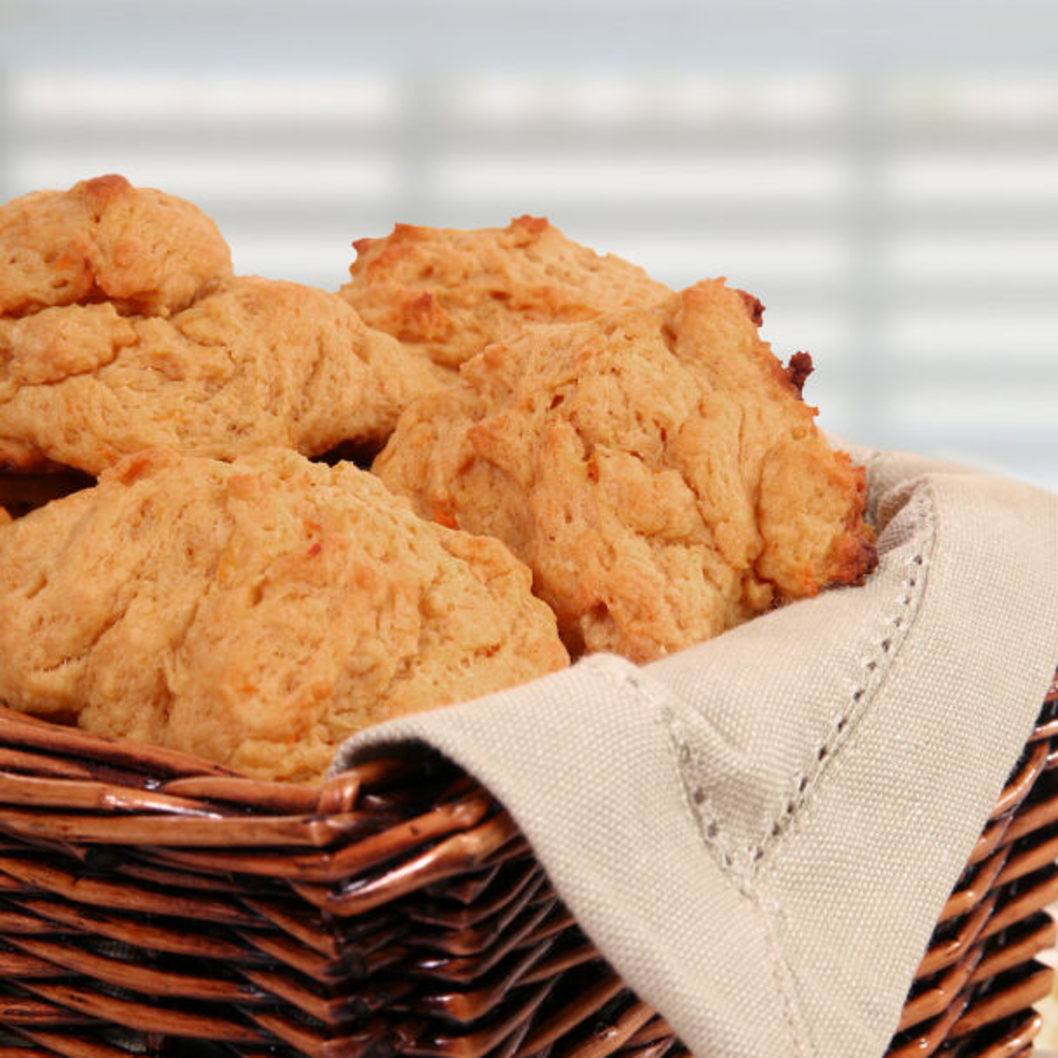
<question>Give the depth of the beige cloth napkin at (790, 790) relative to the camera. [m] Number only.</question>
<answer>0.442</answer>
<question>gripper aperture needed for the golden brown biscuit at (642, 472) in m? Number only.</question>
<answer>0.083</answer>
<question>Could you estimate how far the golden brown biscuit at (642, 472) is from the camera in m? Number only.</question>
<answer>0.492</answer>
